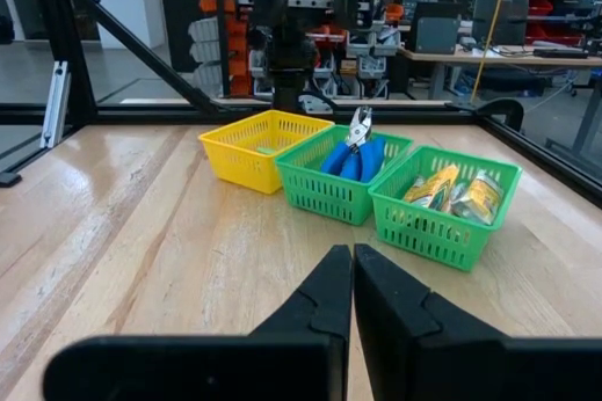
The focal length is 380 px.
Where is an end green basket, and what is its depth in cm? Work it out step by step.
Location: (432, 233)
Endpoints: (380, 178), (502, 223)
Apparent size = √((502 − 380)² + (223 − 178)²) = 130 px
Physical size ≈ 11.6 cm
Distance = focal length × physical size / apparent size = 380 × 11.6 / 130 = 33.9 cm
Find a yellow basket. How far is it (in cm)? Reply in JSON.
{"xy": [240, 158], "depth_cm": 44.3}
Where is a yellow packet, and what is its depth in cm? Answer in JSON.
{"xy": [426, 194], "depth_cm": 35.3}
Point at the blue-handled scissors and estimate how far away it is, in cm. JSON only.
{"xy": [354, 161], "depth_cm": 41.2}
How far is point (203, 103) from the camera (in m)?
0.683
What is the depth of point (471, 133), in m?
0.680
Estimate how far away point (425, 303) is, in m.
0.069
